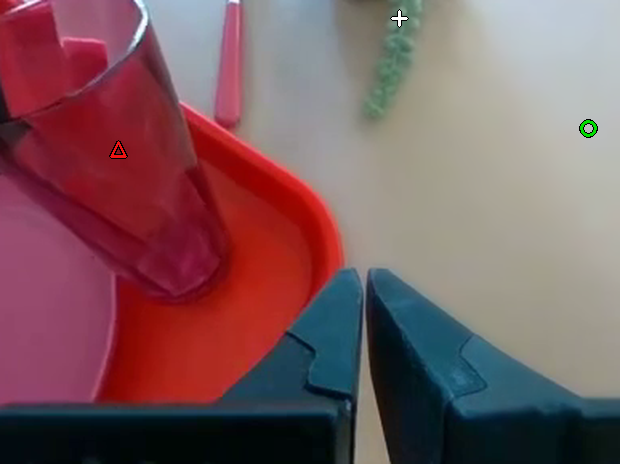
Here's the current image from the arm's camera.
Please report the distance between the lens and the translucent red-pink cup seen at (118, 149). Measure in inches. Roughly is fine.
I'd estimate 8 inches.
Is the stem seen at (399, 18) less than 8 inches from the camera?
no
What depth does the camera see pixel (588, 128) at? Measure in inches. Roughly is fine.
That's 12 inches.
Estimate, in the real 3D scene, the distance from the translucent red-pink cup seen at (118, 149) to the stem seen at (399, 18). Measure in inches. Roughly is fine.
My estimate is 9 inches.
